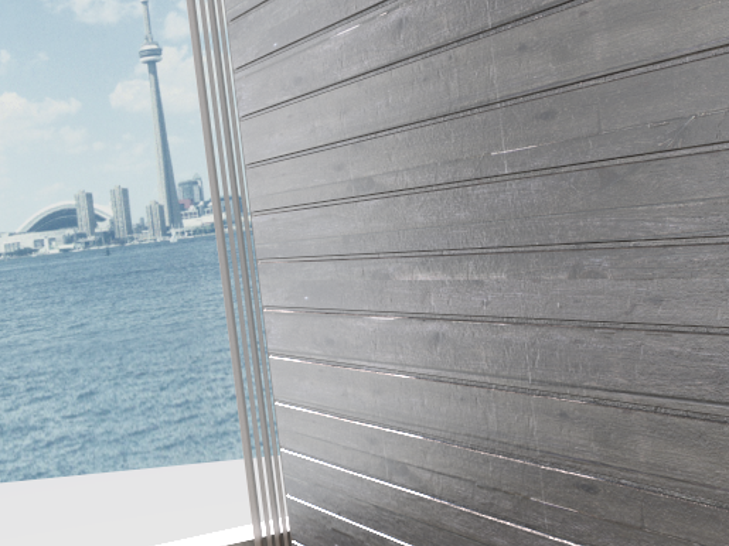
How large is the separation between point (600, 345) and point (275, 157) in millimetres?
1332

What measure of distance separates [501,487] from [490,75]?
0.76 m

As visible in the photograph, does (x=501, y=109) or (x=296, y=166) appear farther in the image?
(x=296, y=166)

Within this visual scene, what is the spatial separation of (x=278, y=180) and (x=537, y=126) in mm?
1153

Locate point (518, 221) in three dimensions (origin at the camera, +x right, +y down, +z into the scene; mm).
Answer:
(265, -89, 2175)

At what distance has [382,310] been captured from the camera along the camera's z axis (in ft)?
8.84

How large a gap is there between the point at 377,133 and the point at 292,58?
1.44 feet

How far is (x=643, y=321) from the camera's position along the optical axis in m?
1.91

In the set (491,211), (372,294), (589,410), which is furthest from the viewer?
(372,294)

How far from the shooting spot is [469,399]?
94.9 inches

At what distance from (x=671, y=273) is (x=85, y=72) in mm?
32400

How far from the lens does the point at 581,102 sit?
1975mm

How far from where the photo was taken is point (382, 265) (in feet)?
8.75

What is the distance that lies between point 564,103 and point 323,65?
909mm

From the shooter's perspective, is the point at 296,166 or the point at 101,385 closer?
the point at 296,166

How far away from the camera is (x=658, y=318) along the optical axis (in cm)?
187

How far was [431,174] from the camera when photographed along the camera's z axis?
2.43 meters

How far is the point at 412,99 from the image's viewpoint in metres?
2.46

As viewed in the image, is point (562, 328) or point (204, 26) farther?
point (204, 26)

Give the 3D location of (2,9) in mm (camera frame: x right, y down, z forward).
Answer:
(-9596, -6993, 32924)

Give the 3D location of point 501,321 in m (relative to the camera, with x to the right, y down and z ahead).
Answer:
(0.25, 0.09, 2.28)

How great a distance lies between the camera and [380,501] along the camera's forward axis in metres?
2.83

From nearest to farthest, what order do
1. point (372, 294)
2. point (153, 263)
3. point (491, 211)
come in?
point (491, 211) < point (372, 294) < point (153, 263)
